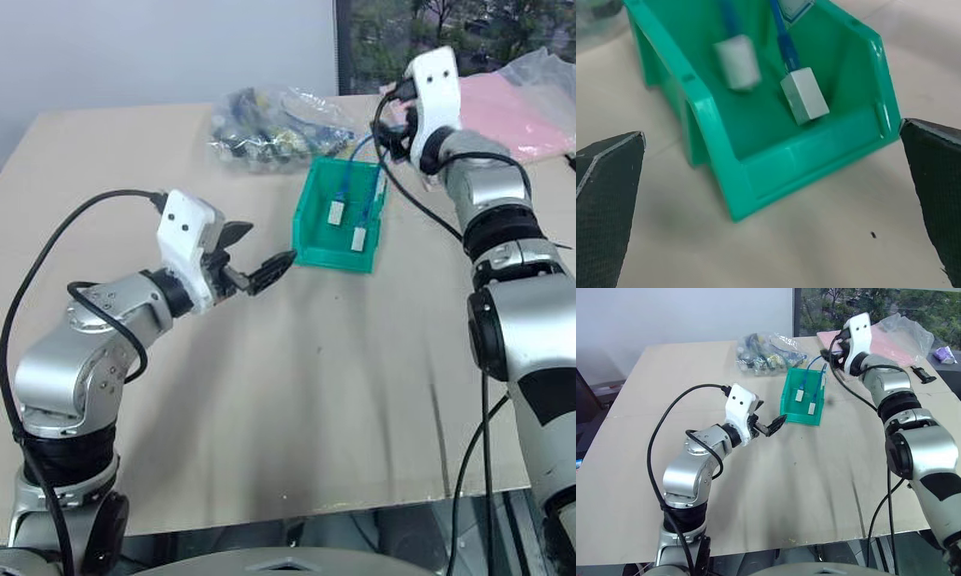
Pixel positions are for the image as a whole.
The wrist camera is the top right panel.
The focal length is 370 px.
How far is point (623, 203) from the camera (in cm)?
8.4
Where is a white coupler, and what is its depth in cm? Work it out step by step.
Position in the image: (805, 94)
Opposite edges: (793, 70), (813, 119)
Span in the image = √((813 − 793)² + (119 − 70)²) = 53 px
True span ≈ 3.4 cm
Depth = focal length × true span / span in the image = 370 × 3.4 / 53 = 23.7 cm
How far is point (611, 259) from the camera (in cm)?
7.6
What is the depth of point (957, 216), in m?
0.07
